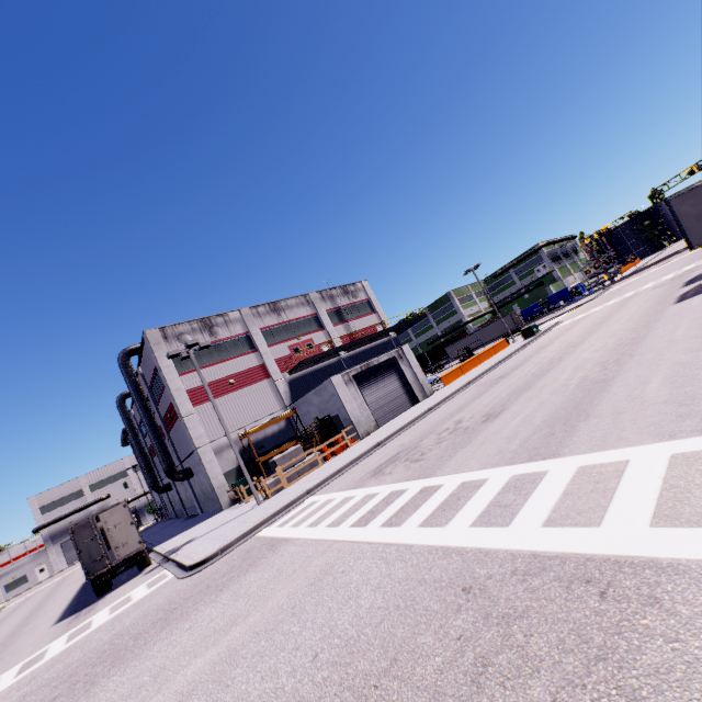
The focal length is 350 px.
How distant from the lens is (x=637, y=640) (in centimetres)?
306

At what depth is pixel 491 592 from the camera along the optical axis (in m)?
4.48

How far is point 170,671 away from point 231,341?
26.3 meters

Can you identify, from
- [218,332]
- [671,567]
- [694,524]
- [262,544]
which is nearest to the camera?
[671,567]

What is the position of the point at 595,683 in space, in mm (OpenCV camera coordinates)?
(2014, 2747, 2896)

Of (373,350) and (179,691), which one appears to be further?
(373,350)

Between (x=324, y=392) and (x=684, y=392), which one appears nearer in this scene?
(x=684, y=392)

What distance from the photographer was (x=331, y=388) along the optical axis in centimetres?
2511

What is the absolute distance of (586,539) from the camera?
4.55 metres

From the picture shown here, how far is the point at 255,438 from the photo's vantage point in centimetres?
2873

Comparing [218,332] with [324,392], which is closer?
[324,392]

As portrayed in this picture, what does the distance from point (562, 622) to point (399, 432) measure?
17.0m

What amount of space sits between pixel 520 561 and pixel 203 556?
13190 mm

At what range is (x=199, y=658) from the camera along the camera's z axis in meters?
6.70

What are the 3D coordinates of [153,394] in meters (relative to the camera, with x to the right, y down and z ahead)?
(-18.67, 4.09, 33.09)

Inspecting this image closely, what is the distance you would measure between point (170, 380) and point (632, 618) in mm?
28749

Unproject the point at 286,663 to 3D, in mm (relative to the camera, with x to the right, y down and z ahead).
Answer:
(-953, 4636, 5215)

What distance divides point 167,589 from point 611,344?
20.1 metres

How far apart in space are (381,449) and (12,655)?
18802 mm

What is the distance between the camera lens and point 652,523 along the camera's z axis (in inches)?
167

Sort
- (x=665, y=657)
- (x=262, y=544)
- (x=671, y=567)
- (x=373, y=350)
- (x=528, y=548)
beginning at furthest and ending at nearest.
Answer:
1. (x=373, y=350)
2. (x=262, y=544)
3. (x=528, y=548)
4. (x=671, y=567)
5. (x=665, y=657)

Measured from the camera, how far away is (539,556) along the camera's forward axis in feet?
15.4

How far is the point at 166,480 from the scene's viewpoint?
1667 inches
